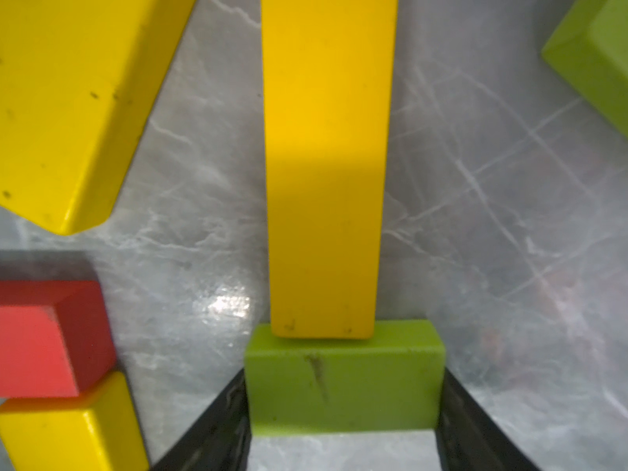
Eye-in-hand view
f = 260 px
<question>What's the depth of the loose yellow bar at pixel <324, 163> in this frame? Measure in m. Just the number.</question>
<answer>0.062</answer>
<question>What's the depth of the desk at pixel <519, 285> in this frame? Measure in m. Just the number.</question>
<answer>0.084</answer>
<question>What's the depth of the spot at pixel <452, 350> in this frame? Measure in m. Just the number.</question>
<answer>0.091</answer>
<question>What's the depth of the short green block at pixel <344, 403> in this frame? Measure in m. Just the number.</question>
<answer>0.079</answer>
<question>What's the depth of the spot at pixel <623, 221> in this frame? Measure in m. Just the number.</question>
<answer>0.076</answer>
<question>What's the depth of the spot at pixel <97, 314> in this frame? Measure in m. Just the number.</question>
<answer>0.089</answer>
